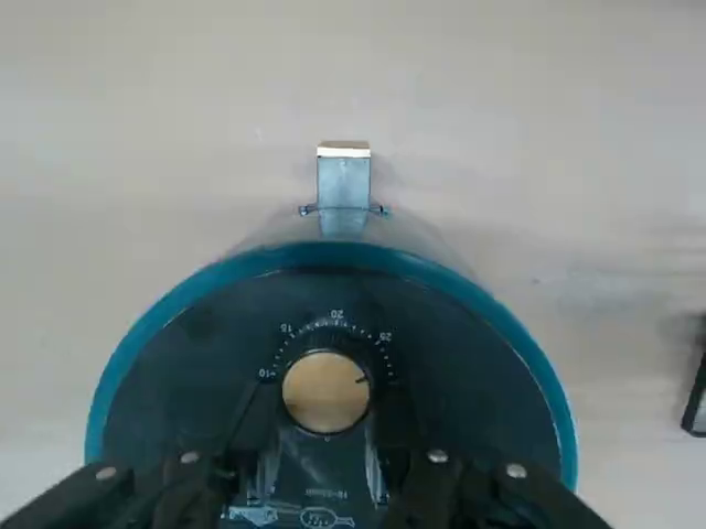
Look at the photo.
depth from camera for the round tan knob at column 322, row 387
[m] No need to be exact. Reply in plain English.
From the lens, the round tan knob at column 322, row 387 is about 0.15 m away.
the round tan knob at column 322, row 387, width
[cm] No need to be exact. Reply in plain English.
The physical width of the round tan knob at column 322, row 387 comes out to 3 cm.
